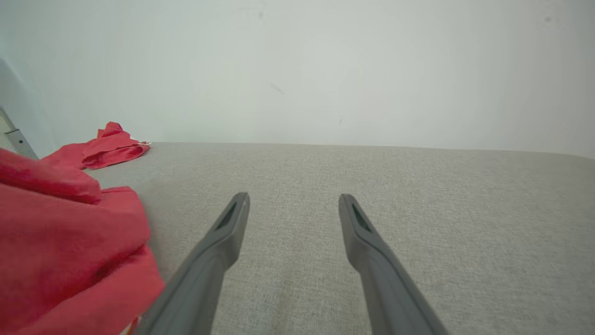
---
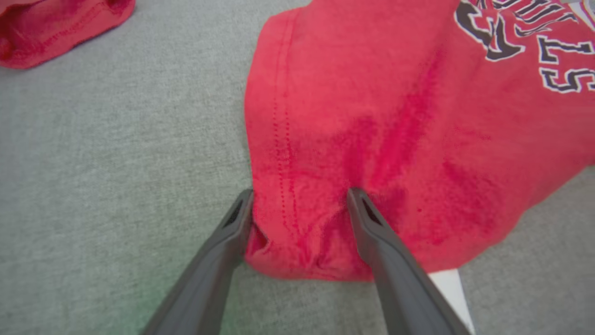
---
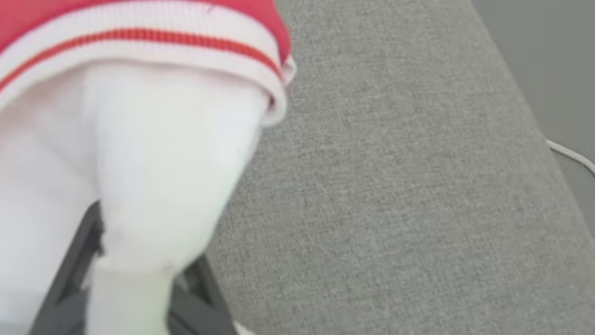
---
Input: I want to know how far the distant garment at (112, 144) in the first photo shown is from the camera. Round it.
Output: 43cm
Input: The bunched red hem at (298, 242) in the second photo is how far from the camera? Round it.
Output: 9cm
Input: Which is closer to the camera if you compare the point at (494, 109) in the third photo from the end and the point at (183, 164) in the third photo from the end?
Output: the point at (183, 164) in the third photo from the end
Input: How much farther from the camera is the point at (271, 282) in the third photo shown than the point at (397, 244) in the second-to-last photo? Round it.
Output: 13cm
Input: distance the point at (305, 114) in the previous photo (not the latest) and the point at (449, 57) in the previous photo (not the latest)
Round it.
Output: 9cm
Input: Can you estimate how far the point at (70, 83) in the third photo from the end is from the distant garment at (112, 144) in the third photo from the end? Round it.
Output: 63cm
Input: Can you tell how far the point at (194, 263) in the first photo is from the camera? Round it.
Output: 7cm
